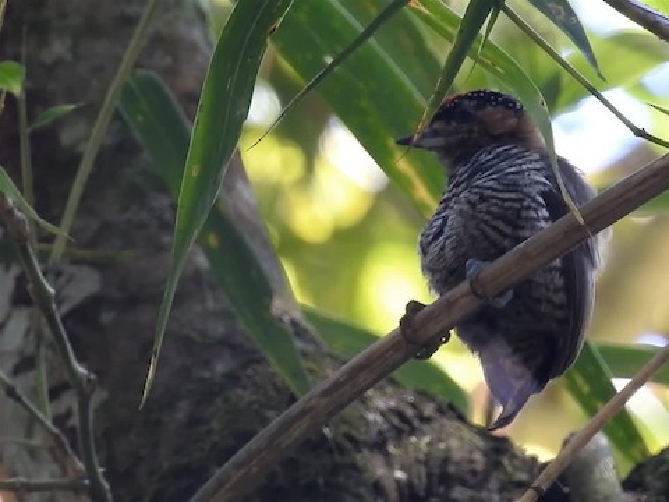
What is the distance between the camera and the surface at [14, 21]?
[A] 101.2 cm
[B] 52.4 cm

[B] 52.4 cm

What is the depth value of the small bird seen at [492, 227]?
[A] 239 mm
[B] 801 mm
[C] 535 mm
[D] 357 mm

[C] 535 mm

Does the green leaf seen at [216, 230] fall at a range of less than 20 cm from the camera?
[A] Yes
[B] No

[B] No

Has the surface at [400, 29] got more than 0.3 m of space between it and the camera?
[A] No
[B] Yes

[B] Yes

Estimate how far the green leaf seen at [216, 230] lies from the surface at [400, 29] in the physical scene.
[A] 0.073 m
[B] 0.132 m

[A] 0.073 m

